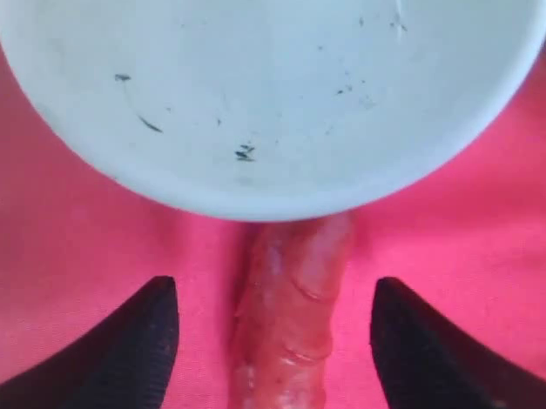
Depth comparison of point (529, 345) and point (320, 318): the farther is point (529, 345).
The nearer to the camera, of point (116, 313) and point (84, 261), is point (116, 313).
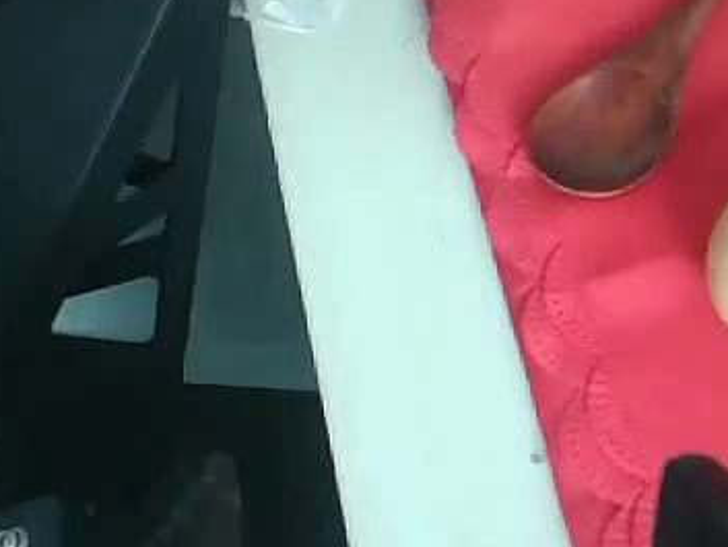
Depth comparison of point (122, 19) and point (652, 100): the farther is point (122, 19).
The nearer to the camera, of point (471, 5) and point (568, 461), is point (568, 461).
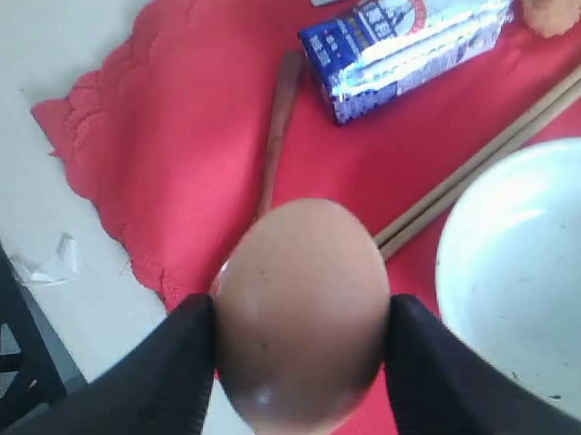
Depth comparison of point (449, 243) and point (178, 7): the farther is point (178, 7).
The nearer to the camera, of point (573, 170) and point (95, 82), is point (573, 170).
